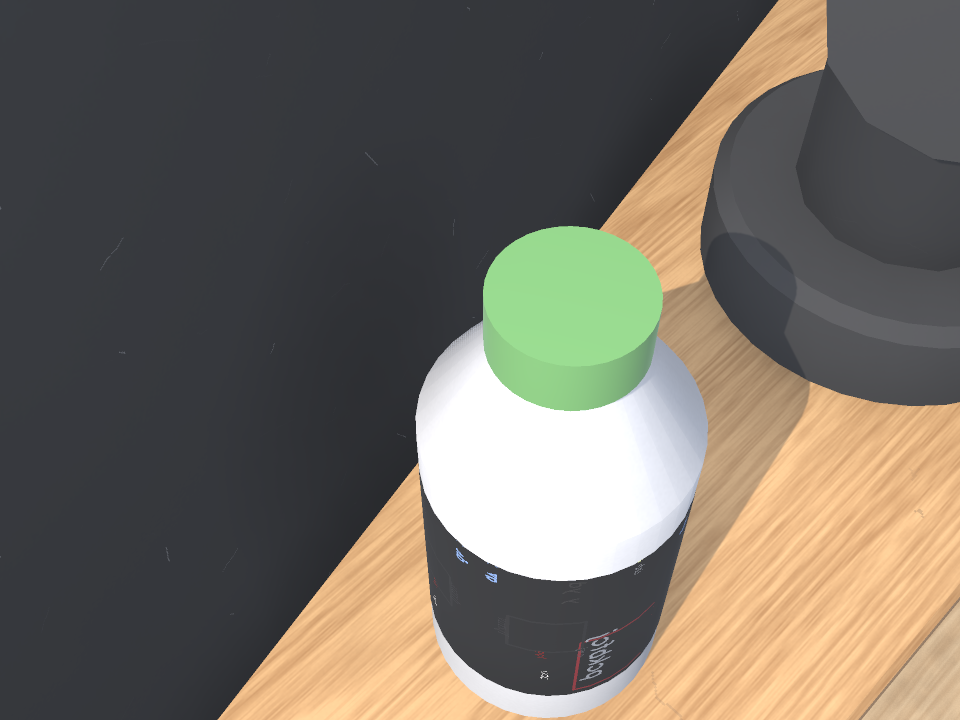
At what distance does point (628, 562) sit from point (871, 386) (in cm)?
13.4

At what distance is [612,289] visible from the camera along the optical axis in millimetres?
202

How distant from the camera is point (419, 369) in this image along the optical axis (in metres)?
0.298

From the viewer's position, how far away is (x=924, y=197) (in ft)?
0.990

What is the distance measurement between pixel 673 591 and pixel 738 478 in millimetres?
39

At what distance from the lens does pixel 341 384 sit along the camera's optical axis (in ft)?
0.861

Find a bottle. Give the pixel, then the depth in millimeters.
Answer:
(557, 475), 210 millimeters

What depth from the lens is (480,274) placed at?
1.002ft

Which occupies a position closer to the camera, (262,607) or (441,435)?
(441,435)

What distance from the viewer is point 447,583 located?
0.254 metres

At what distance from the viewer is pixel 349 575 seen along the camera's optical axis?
0.309 metres

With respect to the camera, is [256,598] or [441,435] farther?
[256,598]

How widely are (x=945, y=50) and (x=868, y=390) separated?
4.30 inches

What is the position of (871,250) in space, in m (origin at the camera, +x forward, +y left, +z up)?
(0.323, -0.105, 0.029)

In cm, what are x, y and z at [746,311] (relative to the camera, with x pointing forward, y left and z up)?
(34.1, -7.5, 1.4)

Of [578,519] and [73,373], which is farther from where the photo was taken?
[578,519]

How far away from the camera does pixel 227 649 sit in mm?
274

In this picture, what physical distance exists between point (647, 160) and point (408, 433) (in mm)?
135
